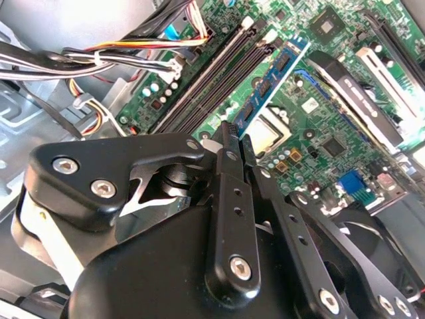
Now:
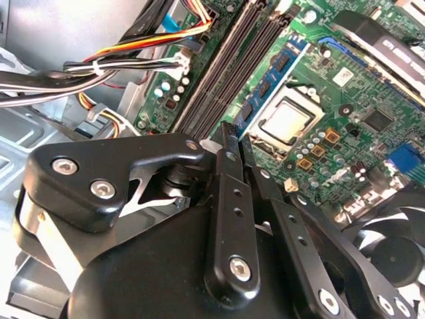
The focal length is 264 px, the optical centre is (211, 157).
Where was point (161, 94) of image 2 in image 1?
[148, 94]
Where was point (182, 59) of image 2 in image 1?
[176, 65]
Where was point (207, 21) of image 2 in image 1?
[204, 37]
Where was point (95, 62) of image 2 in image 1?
[97, 52]
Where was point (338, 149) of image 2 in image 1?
[299, 167]
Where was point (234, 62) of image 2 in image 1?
[220, 76]
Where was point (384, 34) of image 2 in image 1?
[346, 74]
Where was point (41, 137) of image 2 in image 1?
[18, 116]
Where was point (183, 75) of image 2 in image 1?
[174, 80]
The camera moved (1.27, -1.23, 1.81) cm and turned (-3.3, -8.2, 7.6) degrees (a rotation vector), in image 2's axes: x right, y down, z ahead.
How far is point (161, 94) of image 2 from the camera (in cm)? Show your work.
In image 1: (148, 94)
Lens distortion: small
Corrected for the turn = (148, 94) rotated by (3.3, 8.2, -7.6) degrees = (178, 86)
Disparity in x = 178 − 161 = 17 px
Pixels from centre = 178 − 211 = -33 px
Depth = (focal length × move right − pixels from centre × move ahead) ÷ disparity = (264 × 1.27 − (-33) × 1.81) ÷ 17 = (335.28 − (-59.73)) ÷ 17 = 395.01 ÷ 17 = 23.2 cm
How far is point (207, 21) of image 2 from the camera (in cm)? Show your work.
In image 1: (204, 37)
Lens distortion: small
Corrected for the turn = (204, 37) rotated by (3.3, 8.2, -7.6) degrees = (225, 17)
Disparity in x = 225 − 207 = 18 px
Pixels from centre = 225 − 211 = 14 px
Depth = (focal length × move right − pixels from centre × move ahead) ÷ disparity = (264 × 1.27 − 14 × 1.81) ÷ 18 = (335.28 − 25.34) ÷ 18 = 309.94 ÷ 18 = 17.2 cm
